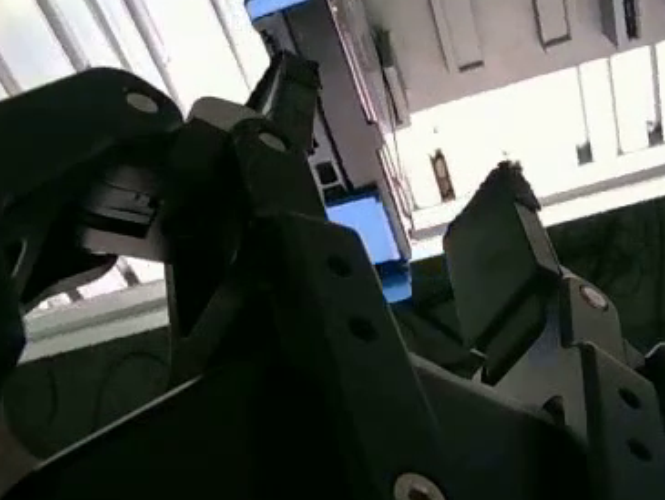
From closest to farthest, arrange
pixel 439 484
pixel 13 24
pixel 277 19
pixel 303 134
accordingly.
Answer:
pixel 439 484, pixel 303 134, pixel 277 19, pixel 13 24

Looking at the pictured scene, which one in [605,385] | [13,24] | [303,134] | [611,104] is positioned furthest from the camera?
[611,104]

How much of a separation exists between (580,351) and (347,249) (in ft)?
0.119

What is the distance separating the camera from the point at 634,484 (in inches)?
3.12

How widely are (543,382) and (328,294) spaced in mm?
42

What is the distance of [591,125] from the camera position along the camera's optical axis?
0.389m

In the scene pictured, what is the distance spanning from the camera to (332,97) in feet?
0.676

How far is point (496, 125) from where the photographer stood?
1.278 feet

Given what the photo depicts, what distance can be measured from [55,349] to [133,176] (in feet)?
1.388

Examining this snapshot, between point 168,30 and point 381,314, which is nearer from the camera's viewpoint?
point 381,314

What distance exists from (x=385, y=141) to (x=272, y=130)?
114mm

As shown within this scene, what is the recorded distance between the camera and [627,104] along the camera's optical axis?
38.2 centimetres

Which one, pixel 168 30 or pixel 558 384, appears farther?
pixel 168 30

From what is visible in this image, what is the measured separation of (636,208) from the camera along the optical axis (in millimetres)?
1442

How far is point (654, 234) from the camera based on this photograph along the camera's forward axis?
1483 millimetres

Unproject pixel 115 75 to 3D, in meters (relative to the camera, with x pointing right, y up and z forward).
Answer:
(-0.032, 0.025, 0.105)

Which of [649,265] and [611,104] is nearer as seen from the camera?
[611,104]

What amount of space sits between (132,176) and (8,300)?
3.5 cm

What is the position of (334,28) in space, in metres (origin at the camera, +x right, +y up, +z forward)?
(0.001, 0.060, 0.193)

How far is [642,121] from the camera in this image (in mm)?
388

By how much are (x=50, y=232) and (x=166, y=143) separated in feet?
0.065

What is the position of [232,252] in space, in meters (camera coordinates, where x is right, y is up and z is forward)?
(-0.014, 0.000, 0.104)

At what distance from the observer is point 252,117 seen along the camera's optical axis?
0.120 meters
